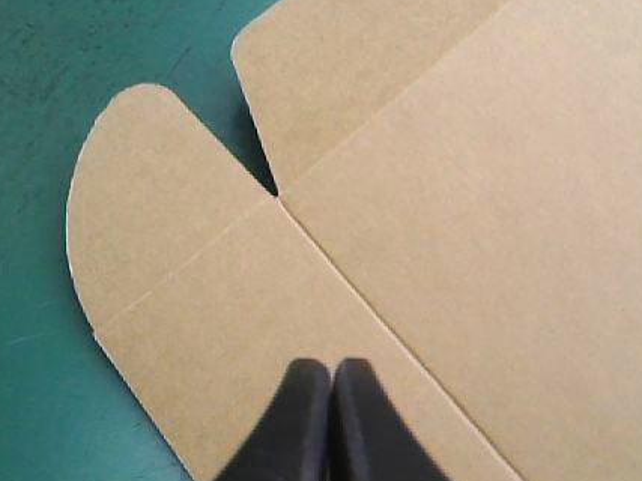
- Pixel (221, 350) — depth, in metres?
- 0.311 metres
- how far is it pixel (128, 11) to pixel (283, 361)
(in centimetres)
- 23.5 centimetres
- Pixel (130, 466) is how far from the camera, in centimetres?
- 30.2 centimetres
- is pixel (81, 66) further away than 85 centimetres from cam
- no
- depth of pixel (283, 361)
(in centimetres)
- 30.3 centimetres
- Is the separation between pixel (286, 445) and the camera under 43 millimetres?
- no
